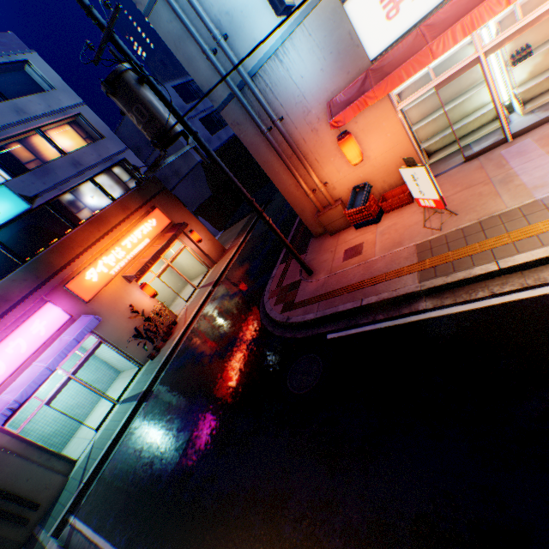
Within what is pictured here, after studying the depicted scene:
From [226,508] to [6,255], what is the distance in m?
13.2

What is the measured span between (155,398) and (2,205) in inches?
403

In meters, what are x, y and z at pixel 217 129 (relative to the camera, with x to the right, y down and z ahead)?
(-5.50, -13.95, 26.48)

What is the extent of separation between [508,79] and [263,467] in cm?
1206

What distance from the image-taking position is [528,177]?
6.12 metres

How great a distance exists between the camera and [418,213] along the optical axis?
7902mm

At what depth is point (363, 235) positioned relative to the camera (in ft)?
29.6

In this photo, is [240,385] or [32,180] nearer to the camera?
[240,385]

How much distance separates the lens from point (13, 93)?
45.1 feet

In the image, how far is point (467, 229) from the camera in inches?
245

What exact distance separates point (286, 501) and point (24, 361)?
11.4 m

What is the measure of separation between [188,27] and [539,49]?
9.34 metres

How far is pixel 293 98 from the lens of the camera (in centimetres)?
820

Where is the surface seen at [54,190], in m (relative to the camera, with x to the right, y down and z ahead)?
(-10.52, -4.04, 13.12)

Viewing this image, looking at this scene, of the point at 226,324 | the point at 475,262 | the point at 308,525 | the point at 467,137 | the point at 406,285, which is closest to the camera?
the point at 308,525

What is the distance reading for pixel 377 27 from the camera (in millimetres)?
6836

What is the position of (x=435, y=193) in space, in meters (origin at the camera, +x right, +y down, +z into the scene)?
(3.70, -1.86, 6.31)

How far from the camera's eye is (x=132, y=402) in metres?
11.6

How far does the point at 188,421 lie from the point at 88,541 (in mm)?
3730

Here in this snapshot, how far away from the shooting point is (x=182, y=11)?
740 centimetres

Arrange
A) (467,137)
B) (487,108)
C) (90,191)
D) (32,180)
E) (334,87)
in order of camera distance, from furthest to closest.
(90,191) → (32,180) → (467,137) → (487,108) → (334,87)

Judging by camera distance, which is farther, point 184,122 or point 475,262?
point 184,122

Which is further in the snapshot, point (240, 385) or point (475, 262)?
point (240, 385)
